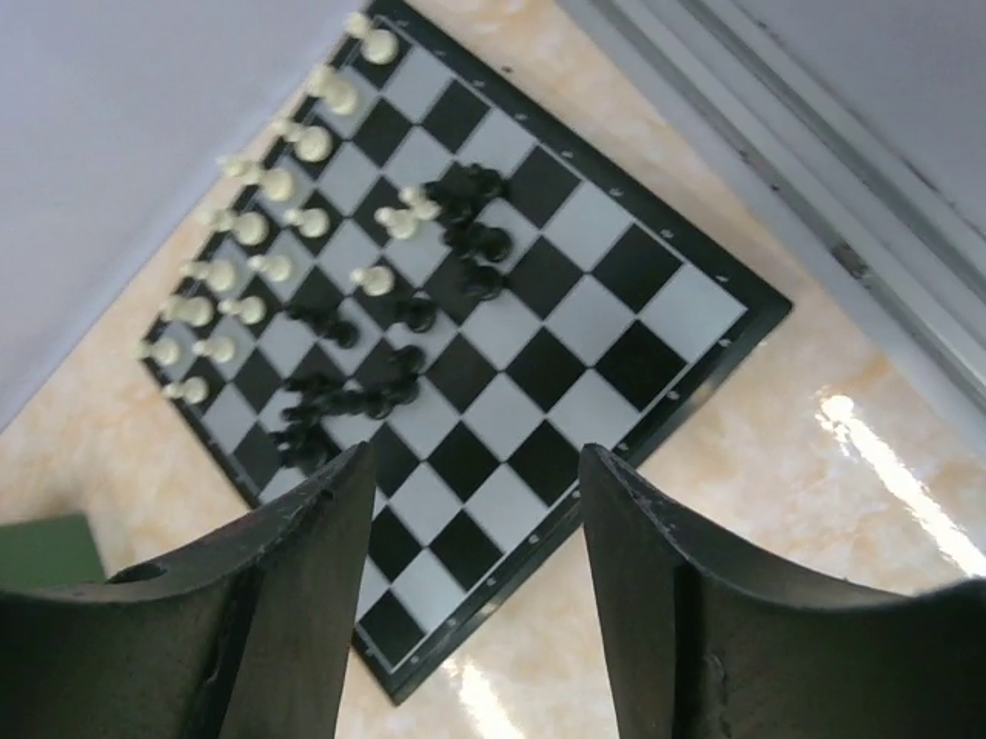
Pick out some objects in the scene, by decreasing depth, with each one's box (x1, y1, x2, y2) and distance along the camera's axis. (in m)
1. white chess piece: [134, 337, 182, 366], 0.382 m
2. white chess piece: [163, 377, 208, 405], 0.373 m
3. white chess piece: [160, 294, 214, 326], 0.372 m
4. white chess piece: [193, 336, 236, 363], 0.367 m
5. white chess piece: [180, 260, 237, 293], 0.366 m
6. white chess piece: [219, 296, 267, 325], 0.356 m
7. white chess piece: [248, 256, 293, 282], 0.348 m
8. white chess piece: [274, 117, 333, 162], 0.342 m
9. white chess piece: [285, 208, 331, 239], 0.341 m
10. white chess piece: [307, 65, 359, 115], 0.333 m
11. white chess piece: [345, 12, 399, 65], 0.327 m
12. white chess piece: [350, 266, 396, 297], 0.322 m
13. black chess piece: [362, 390, 394, 420], 0.318 m
14. white chess piece: [374, 208, 418, 240], 0.315 m
15. chessboard: [142, 0, 790, 702], 0.314 m
16. black chess piece: [390, 345, 425, 377], 0.312 m
17. black chess piece: [396, 297, 438, 333], 0.310 m
18. white chess piece: [399, 186, 442, 220], 0.299 m
19. black chess piece: [467, 163, 507, 202], 0.298 m
20. black chess piece: [462, 263, 505, 302], 0.295 m

